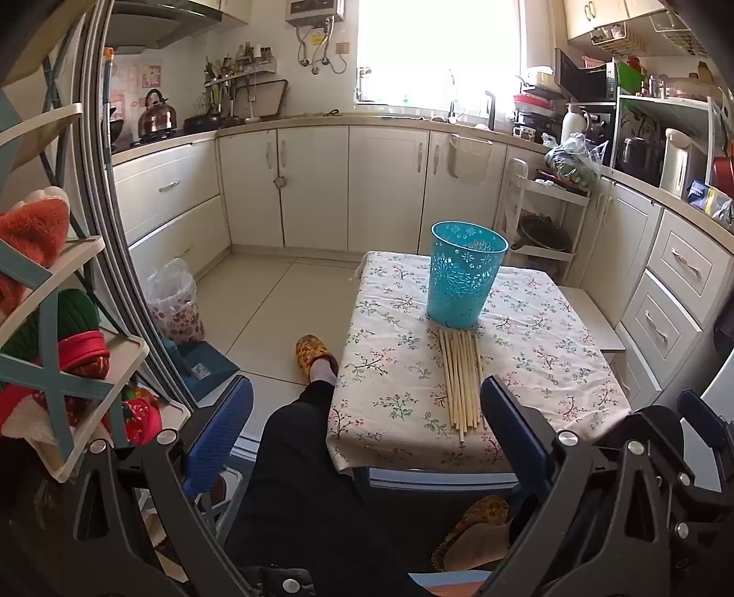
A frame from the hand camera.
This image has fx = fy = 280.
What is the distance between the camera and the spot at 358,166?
1234 mm
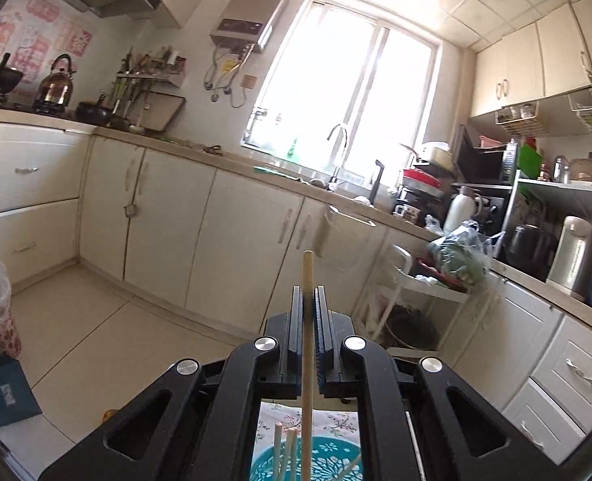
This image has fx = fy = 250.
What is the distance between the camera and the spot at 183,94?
1312 mm
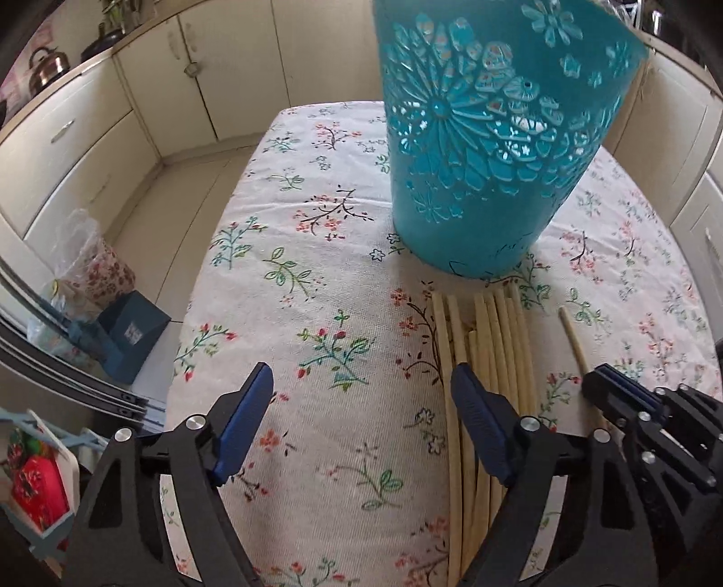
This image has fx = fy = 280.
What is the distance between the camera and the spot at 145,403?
504 mm
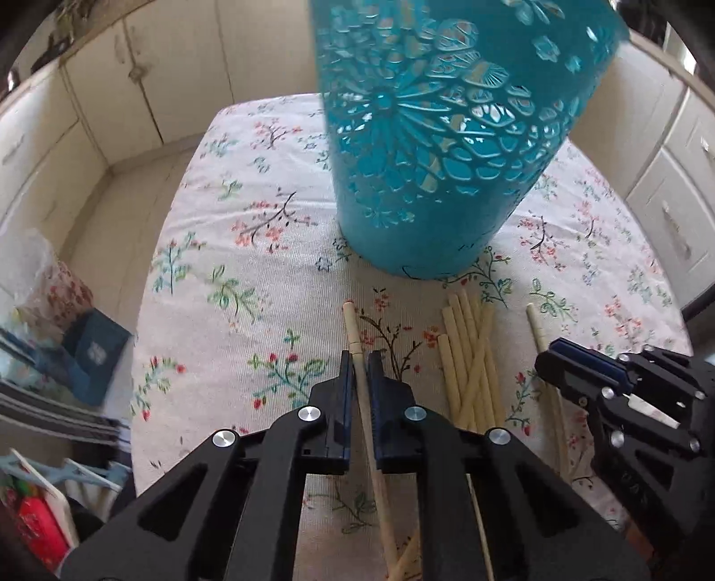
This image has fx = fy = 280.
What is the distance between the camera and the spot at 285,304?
143 mm
